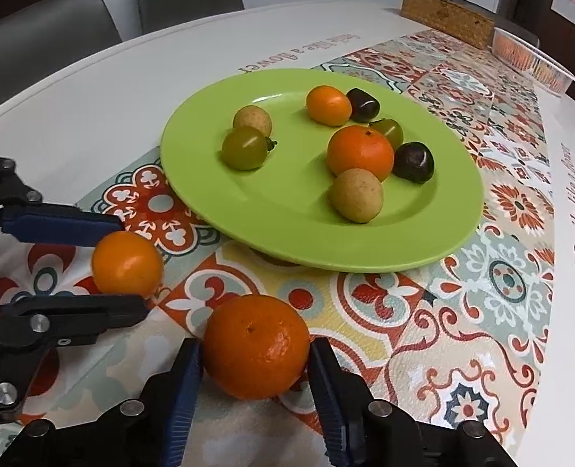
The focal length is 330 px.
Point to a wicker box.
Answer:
(447,16)

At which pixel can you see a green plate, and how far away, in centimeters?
[426,233], 16.4 centimeters

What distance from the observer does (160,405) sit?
75 millimetres

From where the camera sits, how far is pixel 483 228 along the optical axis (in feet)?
0.653

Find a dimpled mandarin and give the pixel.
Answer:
[256,347]

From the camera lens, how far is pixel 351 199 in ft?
0.547

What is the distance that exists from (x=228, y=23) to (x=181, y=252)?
49.2cm

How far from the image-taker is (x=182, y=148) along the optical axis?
0.190 metres

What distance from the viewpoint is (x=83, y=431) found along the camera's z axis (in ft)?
0.204

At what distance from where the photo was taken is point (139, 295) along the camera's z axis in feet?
0.395

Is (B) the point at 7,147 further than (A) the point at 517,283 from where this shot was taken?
Yes

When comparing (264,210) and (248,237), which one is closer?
(248,237)

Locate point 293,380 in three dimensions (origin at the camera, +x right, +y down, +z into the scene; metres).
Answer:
(0.003, 0.052, 0.108)

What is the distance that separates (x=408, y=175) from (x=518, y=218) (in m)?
0.108

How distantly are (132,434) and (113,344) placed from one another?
2.92 inches

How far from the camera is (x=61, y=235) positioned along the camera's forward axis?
121 mm

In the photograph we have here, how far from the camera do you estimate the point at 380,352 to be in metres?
0.138

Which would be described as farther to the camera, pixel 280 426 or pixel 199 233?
pixel 199 233

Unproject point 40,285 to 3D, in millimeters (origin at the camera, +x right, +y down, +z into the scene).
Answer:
(-134, 26, 139)

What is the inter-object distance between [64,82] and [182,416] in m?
0.423
